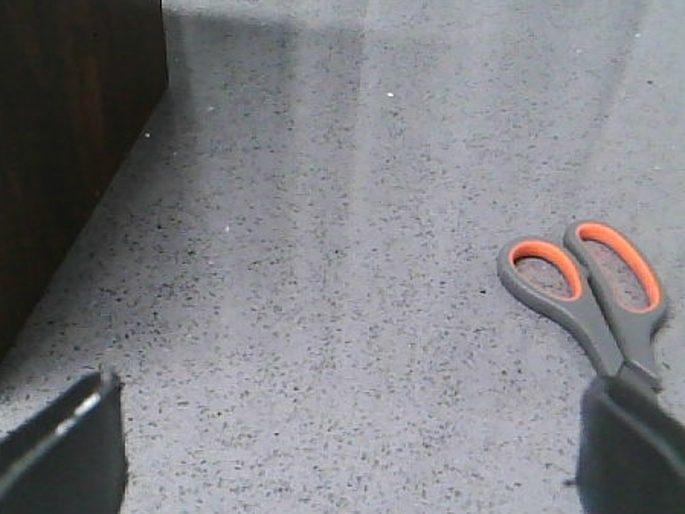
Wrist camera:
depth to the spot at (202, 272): 37 cm
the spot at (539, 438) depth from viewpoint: 31 cm
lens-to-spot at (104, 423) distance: 11 cm
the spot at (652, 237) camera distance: 41 cm
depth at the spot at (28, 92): 30 cm
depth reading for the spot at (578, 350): 35 cm
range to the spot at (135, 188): 41 cm
